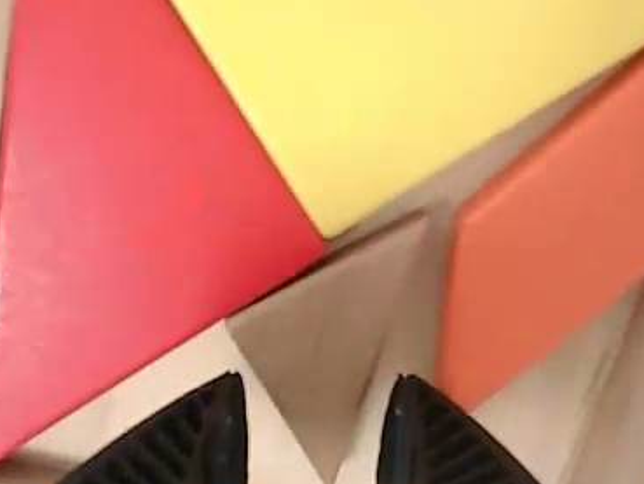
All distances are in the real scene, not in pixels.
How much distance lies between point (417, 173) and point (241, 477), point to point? roughly 2.0 inches
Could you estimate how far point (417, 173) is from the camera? roughly 4.5 inches
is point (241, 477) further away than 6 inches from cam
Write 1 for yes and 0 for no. 0
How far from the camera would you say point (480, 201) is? roughly 4.6 inches
